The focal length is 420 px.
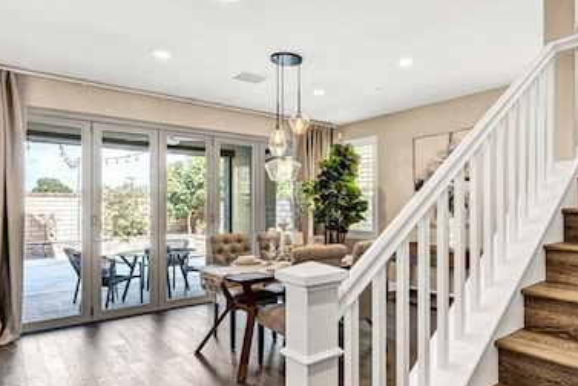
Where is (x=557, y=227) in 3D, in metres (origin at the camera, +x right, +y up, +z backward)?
(1.36, -0.17, -1.93)

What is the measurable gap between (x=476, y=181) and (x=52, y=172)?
14.9 feet

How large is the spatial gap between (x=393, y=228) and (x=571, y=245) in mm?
1129

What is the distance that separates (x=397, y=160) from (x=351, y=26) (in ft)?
9.77

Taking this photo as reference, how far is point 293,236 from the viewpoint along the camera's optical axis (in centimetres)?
530

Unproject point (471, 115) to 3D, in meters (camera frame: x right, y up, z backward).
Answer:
(2.23, 0.94, -4.84)

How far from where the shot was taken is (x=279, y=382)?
2.98 meters

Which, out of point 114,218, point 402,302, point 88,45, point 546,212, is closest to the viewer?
point 402,302

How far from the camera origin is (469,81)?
4381 millimetres

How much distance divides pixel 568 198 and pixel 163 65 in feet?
12.1

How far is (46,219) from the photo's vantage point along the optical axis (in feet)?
16.0

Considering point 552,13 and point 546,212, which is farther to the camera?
point 552,13

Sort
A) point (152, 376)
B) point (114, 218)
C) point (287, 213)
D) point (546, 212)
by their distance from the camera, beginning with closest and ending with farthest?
point (546, 212) < point (152, 376) < point (114, 218) < point (287, 213)

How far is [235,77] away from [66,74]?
5.50ft

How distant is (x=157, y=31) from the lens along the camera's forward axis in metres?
3.49

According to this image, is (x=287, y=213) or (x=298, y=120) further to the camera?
(x=287, y=213)

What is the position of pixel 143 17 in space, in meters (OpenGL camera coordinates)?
(-0.99, 1.25, -3.27)

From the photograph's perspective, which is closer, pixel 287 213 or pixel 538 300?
pixel 538 300

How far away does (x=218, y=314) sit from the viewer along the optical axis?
180 inches

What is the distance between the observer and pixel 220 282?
12.1 feet

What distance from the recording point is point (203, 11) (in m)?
3.10

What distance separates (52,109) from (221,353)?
3104 millimetres

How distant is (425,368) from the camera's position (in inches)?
55.9
